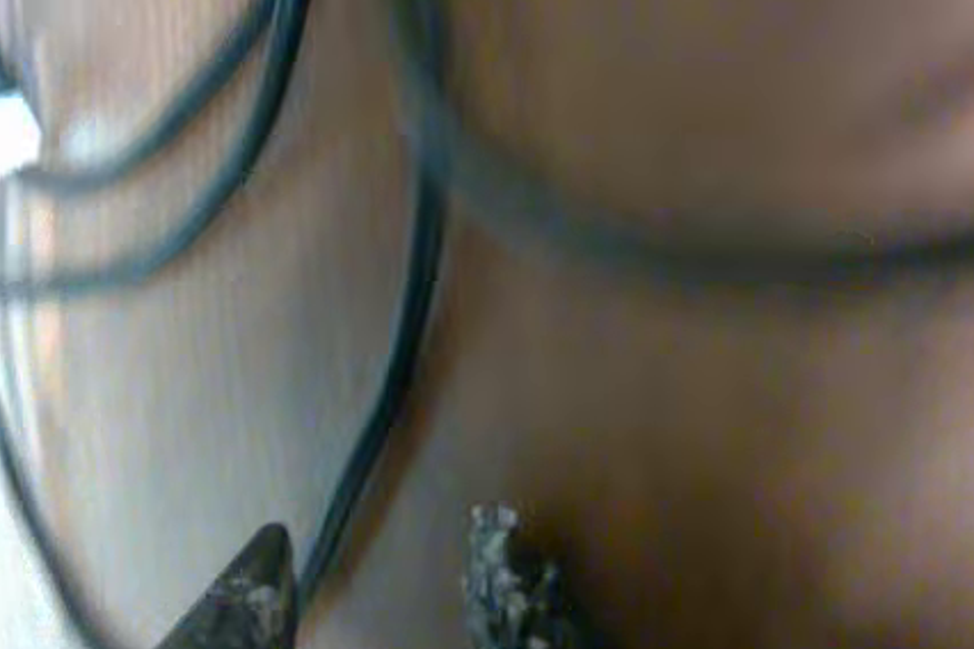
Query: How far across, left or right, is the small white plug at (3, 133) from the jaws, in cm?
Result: Left by 10.1 cm.
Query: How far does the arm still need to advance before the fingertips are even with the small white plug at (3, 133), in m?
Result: 0.126 m.
